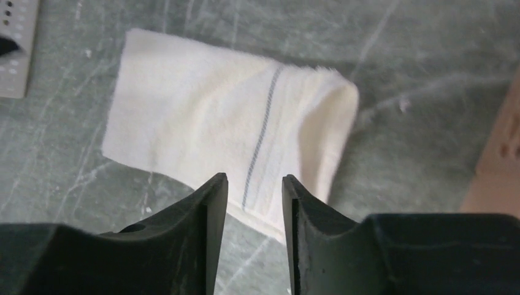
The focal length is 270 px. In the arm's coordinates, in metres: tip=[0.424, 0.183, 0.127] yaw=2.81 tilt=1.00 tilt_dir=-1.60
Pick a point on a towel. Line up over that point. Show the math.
Towel: pixel (219, 110)
Spot straight below the gripper: (305, 173)
Gap right in the picture ~ -0.097 m
Gap up in the picture ~ 0.066 m
Picture right, in the arm's axes = (cos(yaw), sin(yaw)) = (cos(2.81), sin(2.81)) = (-0.946, 0.326)
Picture up, in the arm's axes = (-sin(yaw), cos(yaw)) = (-0.326, -0.946)
Move = gap right * picture right + gap up * picture up = -0.097 * (-0.946, 0.326) + 0.066 * (-0.326, -0.946) = (0.070, -0.094) m
Goal = tip + move = (0.424, 0.183) + (0.070, -0.094) = (0.494, 0.089) m
Distance to move = sqrt(0.070**2 + (-0.094)**2) = 0.117 m
Lined up to begin with (within 0.02 m)? 0.117 >= 0.02, so no
